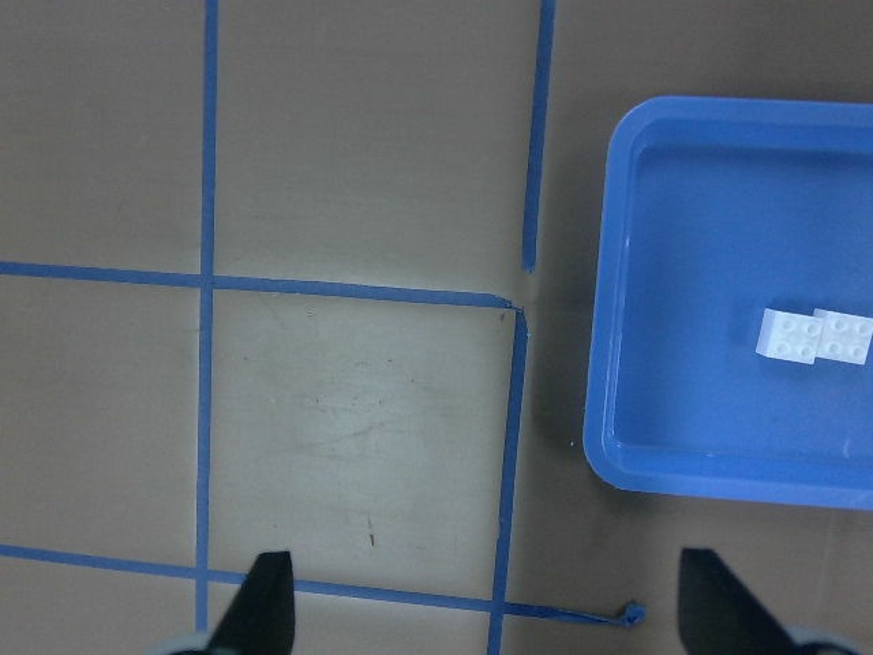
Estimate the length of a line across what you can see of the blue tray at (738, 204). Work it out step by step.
Physical size: about 26.5 cm
Edge pixels: (727, 497), (743, 100)
Apparent size = sqrt((743 - 727)^2 + (497 - 100)^2) = 397 px
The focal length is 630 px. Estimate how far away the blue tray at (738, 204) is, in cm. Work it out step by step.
Depth = focal length * physical size / apparent size = 630 * 26.5 / 397 = 42.1 cm
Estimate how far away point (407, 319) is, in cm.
47.3
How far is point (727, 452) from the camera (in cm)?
46.3
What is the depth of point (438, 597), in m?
0.500
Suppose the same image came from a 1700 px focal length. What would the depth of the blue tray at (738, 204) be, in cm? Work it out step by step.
Depth = focal length * physical size / apparent size = 1700 * 26.5 / 397 = 113.5 cm
